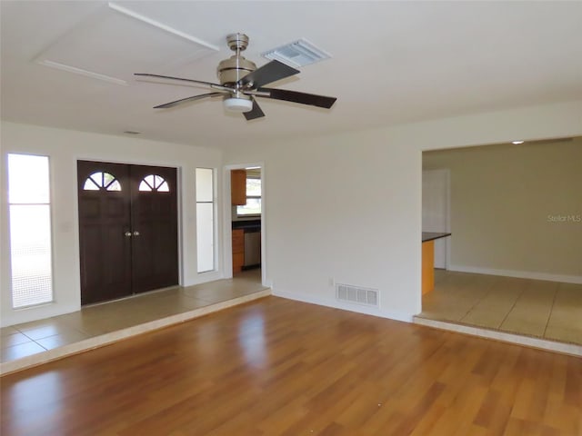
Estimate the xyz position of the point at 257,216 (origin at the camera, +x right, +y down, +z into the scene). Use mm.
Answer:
(-722, -30, 8070)

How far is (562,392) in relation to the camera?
282 centimetres

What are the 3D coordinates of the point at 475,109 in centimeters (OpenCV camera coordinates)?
(183, -108, 370)

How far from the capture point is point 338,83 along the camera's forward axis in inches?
110

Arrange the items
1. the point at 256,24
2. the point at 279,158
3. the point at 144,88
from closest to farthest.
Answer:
the point at 256,24 → the point at 144,88 → the point at 279,158

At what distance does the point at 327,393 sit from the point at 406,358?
3.29ft

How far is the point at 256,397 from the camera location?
9.20ft

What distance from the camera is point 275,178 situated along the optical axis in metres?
5.64

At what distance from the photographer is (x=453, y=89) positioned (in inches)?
119

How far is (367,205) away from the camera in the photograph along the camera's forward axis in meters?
4.76

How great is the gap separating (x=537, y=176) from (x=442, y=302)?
302 centimetres

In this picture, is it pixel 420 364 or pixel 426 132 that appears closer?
pixel 420 364

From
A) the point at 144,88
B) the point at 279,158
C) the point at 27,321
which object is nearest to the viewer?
the point at 144,88

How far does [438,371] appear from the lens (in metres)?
3.20

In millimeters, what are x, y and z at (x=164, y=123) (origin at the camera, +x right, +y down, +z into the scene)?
(-1422, -1065, 4156)

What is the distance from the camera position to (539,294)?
5.20 m

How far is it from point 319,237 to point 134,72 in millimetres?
3325

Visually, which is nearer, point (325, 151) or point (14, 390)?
point (14, 390)

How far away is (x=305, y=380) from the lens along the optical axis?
3.06 m

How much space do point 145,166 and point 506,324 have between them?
16.6ft

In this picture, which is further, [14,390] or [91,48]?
[14,390]

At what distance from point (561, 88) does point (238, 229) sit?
5417 mm

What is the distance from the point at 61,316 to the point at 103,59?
3376mm
